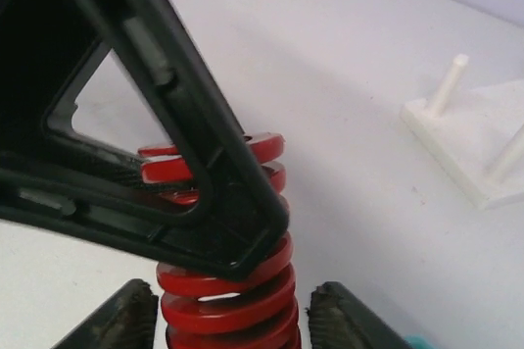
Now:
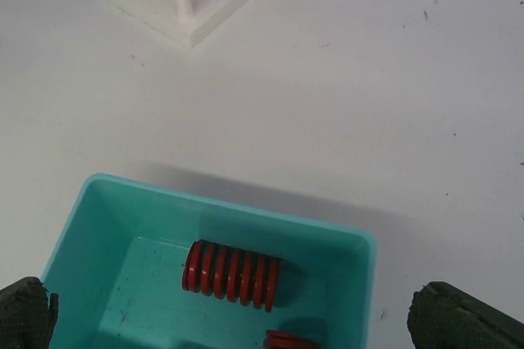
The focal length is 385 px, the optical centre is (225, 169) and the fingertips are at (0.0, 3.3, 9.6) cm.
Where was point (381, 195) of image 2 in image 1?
out of view
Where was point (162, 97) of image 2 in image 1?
[436, 247]
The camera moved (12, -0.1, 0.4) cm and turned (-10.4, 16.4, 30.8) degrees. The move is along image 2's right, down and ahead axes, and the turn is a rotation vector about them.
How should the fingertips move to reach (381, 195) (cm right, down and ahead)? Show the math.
Same point in image 1: out of view, so can't triangulate
Estimated depth: about 26.2 cm
Right of the camera = (x - centre x) * depth / focal length = (381 - 225) * 26.2 / 385 = 10.6 cm
Down from the camera = (y - centre y) * depth / focal length = (195 - 169) * 26.2 / 385 = 1.8 cm
Offset = (right, down, depth) - fingertips = (10.6, 1.8, 26.2) - (0.0, 3.3, 9.6) = (10.6, -1.5, 16.6) cm
Would closing now pinch that exact spot? no
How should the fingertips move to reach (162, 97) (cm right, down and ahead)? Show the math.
Same point in image 1: (436, 247)
Lens distortion: small
Corrected for the turn = (436, 247) rotated by (10.4, -16.4, -30.8) degrees = (305, 95)
Shift in x = 305 - 162 = 143 px
Pixels from centre = 305 - 225 = 80 px
Depth = (focal length * move right - pixels from centre * move ahead) / shift = (385 * 12 - 80 * 0.4) / 143 = (4620 - 32) / 143 = 4588 / 143 = 32.1 cm
Right of the camera = (x - centre x) * depth / focal length = (162 - 225) * 32.1 / 385 = -5.3 cm
Down from the camera = (y - centre y) * depth / focal length = (97 - 169) * 32.1 / 385 = -6.0 cm
Offset = (right, down, depth) - fingertips = (-5.3, -6.0, 32.1) - (0.0, 3.3, 9.6) = (-5.3, -9.3, 22.5) cm
Would closing now pinch that exact spot? no
